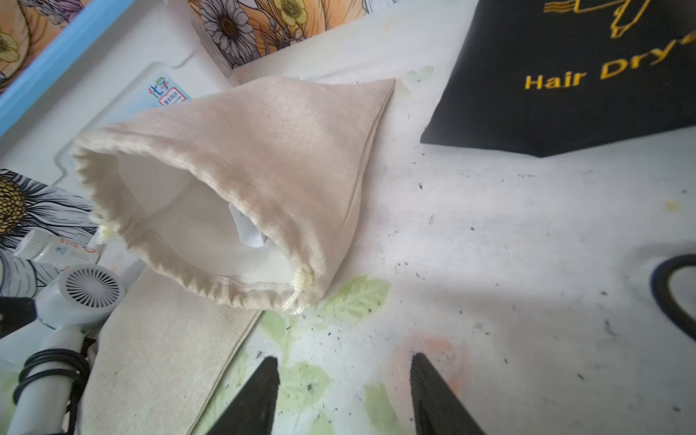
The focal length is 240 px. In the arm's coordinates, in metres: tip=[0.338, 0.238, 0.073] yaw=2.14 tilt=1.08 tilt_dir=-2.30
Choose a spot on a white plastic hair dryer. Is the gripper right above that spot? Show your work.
White plastic hair dryer: pixel (83, 295)
Spot straight below the gripper: (391, 374)
Gap right in the image ≈ -0.355 m
Gap up in the image ≈ 0.078 m
Image right, in the arm's axes = (cos(yaw), sin(yaw)) = (cos(2.14), sin(2.14)) = (-0.539, 0.842)
Image up, in the arm's axes = (-sin(yaw), cos(yaw)) = (-0.842, -0.539)
Move = gap right × image right + gap up × image up = -0.355 × (-0.539, 0.842) + 0.078 × (-0.842, -0.539) = (0.126, -0.341) m
Goal = tip + move = (0.338, 0.238) + (0.126, -0.341) = (0.464, -0.103) m
Distance to move = √(0.126² + (-0.341)²) = 0.364 m
Lined up (within 0.02 m)? 0.364 ≥ 0.02, so no
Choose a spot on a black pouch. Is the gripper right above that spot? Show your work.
Black pouch: pixel (574, 74)
Spot straight below the gripper: (391, 374)
Gap right in the image ≈ 0.145 m
Gap up in the image ≈ 0.162 m
Image right, in the arm's axes = (cos(yaw), sin(yaw)) = (cos(2.14), sin(2.14)) = (-0.539, 0.842)
Image up, in the arm's axes = (-sin(yaw), cos(yaw)) = (-0.842, -0.539)
Move = gap right × image right + gap up × image up = 0.145 × (-0.539, 0.842) + 0.162 × (-0.842, -0.539) = (-0.215, 0.035) m
Goal = tip + move = (0.338, 0.238) + (-0.215, 0.035) = (0.123, 0.273) m
Distance to move = √((-0.215)² + 0.035²) = 0.218 m
Lined up (within 0.02 m)? 0.218 ≥ 0.02, so no
